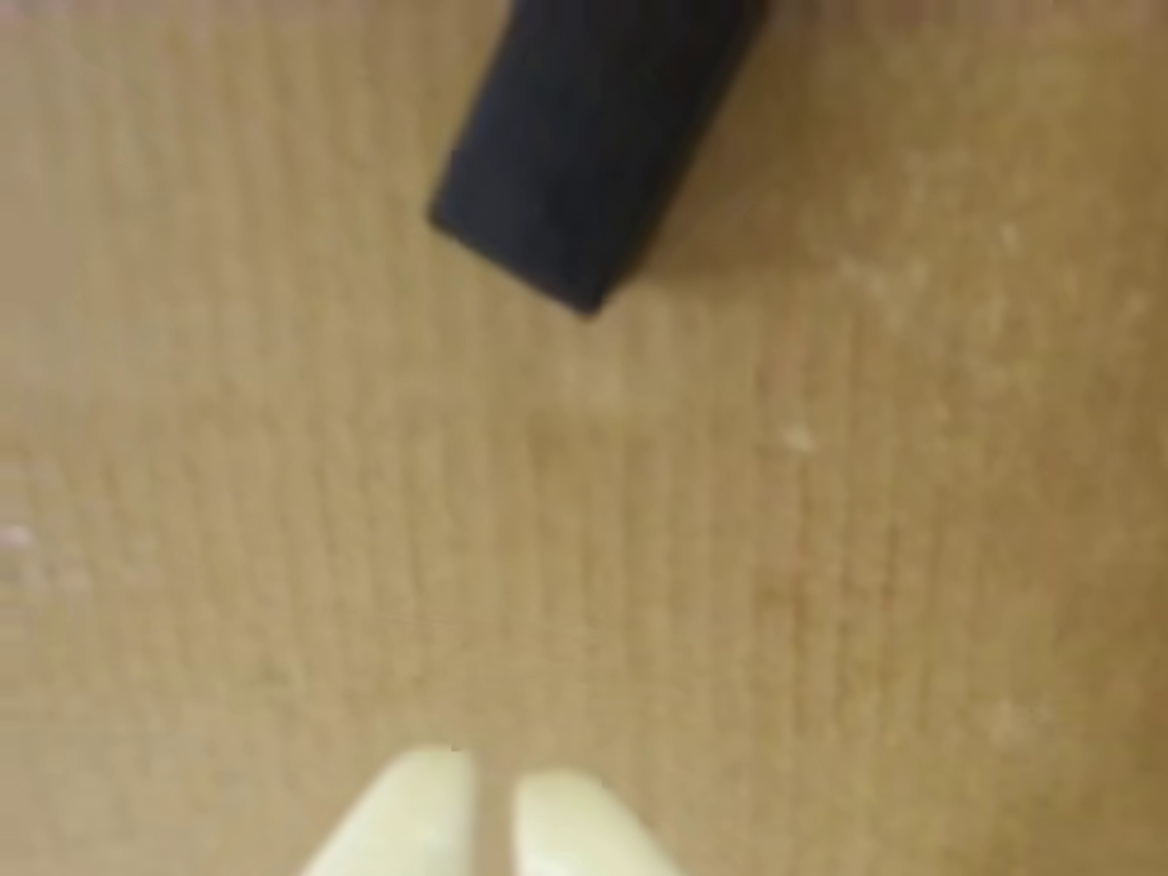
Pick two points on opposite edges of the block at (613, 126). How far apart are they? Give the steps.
Real size ≈ 1.5 cm
Edge pixels: (491, 63), (687, 165)
Apparent size = √((687 − 491)² + (165 − 63)²) = 221 px
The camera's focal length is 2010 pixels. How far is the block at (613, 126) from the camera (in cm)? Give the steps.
Depth = focal length × real size ÷ apparent size = 2010 × 1.5 ÷ 221 = 13.6 cm
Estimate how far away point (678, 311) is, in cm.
16.5
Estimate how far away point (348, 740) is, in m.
0.18
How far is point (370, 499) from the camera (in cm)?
17.3
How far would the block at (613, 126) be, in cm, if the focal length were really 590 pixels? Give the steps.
Depth = focal length × real size ÷ apparent size = 590 × 1.5 ÷ 221 = 4.0 cm
